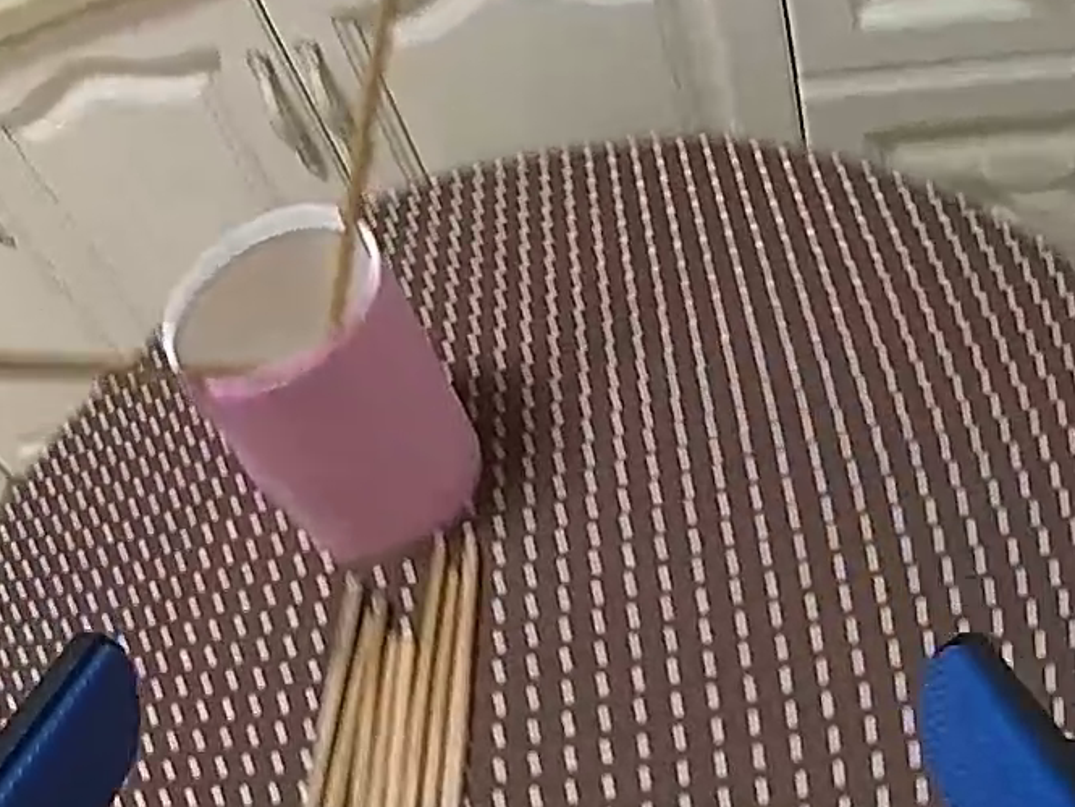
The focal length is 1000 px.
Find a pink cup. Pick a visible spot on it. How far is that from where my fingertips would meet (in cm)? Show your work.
Where the fingertips would meet: pixel (534, 642), depth ≈ 12.9 cm
Pink cup: pixel (353, 432), depth ≈ 31.8 cm
Ahead = object depth − fingertip depth = 31.8 − 12.9 = 18.9 cm
Right of the fingertips ≈ -5.7 cm
Down from the fingertips ≈ -1.6 cm
Distance = √(ahead² + right² + down²) = √(18.9² + (-5.7)² + (-1.6)²) = 19.8 cm
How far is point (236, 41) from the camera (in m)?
0.766
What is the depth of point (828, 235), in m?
0.411
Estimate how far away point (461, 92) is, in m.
0.791
